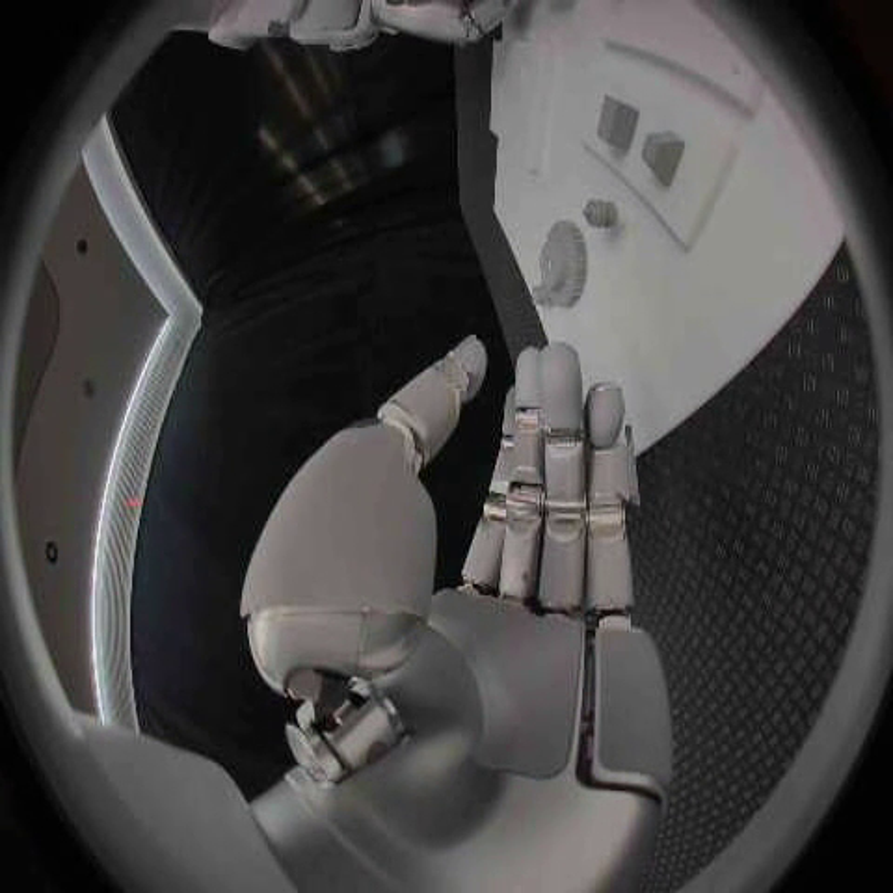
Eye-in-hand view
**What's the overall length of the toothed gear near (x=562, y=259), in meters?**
I'd put the toothed gear near (x=562, y=259) at 0.059 meters.

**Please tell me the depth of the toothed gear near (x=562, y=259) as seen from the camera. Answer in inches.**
That's 6.6 inches.

